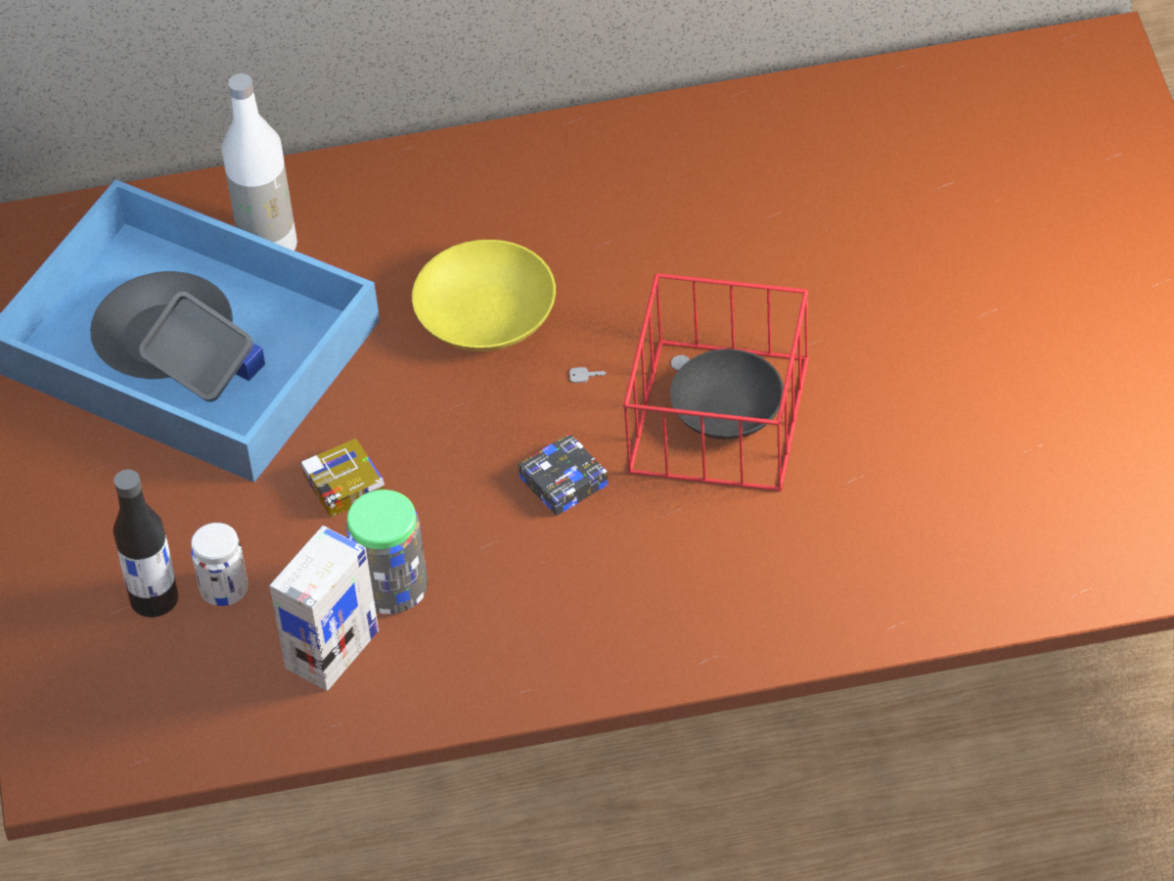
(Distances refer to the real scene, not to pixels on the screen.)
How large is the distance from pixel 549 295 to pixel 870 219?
44.2cm

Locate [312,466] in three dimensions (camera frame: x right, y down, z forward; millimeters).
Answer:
(-341, 32, 4732)

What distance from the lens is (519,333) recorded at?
487.7 cm

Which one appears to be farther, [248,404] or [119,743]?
[248,404]

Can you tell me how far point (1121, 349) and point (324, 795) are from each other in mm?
1394

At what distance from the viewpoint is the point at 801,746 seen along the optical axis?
5.492m

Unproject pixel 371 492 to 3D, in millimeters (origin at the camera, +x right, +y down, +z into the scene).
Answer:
(-258, 63, 4553)

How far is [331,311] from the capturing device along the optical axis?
492.7 centimetres

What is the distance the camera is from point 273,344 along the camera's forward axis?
4897 millimetres

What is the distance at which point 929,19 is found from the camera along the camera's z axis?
17.140 ft

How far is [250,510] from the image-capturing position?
472.8 centimetres

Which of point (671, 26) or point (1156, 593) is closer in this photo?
point (1156, 593)

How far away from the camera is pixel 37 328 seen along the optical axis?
493.5 cm

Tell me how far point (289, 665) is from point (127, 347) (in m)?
0.570

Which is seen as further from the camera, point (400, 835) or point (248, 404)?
point (400, 835)

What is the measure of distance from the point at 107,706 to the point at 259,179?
0.740 metres

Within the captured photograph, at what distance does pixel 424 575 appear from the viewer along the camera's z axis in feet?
15.102
